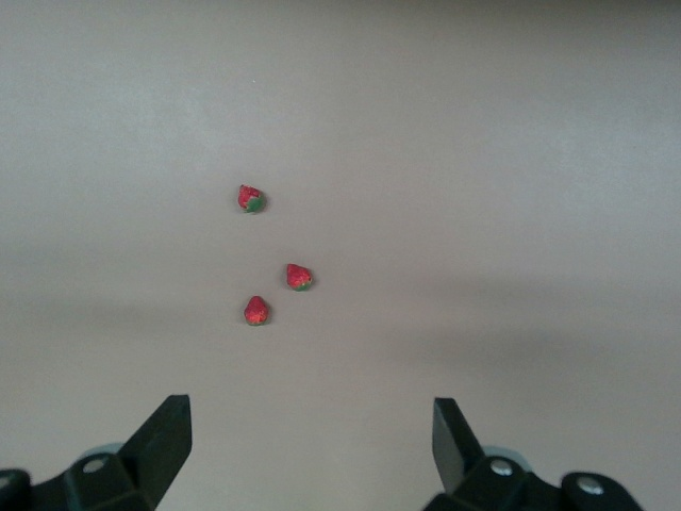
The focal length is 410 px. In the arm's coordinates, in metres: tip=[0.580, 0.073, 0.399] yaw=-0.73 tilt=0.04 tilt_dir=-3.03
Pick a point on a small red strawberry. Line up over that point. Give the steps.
Small red strawberry: pixel (256, 313)
Going straight down, the gripper lands at: (339, 258)
Gap right in the image ≈ -0.111 m
Gap up in the image ≈ -0.069 m
Image right, in the arm's axes = (cos(yaw), sin(yaw)) = (cos(-0.73), sin(-0.73)) = (0.745, -0.667)
Image up, in the arm's axes = (-sin(yaw), cos(yaw)) = (0.667, 0.745)
Move = gap right × image right + gap up × image up = -0.111 × (0.745, -0.667) + (-0.069) × (0.667, 0.745) = (-0.129, 0.023) m
Goal = tip + move = (0.580, 0.073) + (-0.129, 0.023) = (0.451, 0.096) m
Length of the move = √((-0.129)² + 0.023²) = 0.131 m
Lined up before the move (within 0.02 m)? 0.131 ≥ 0.02, so no
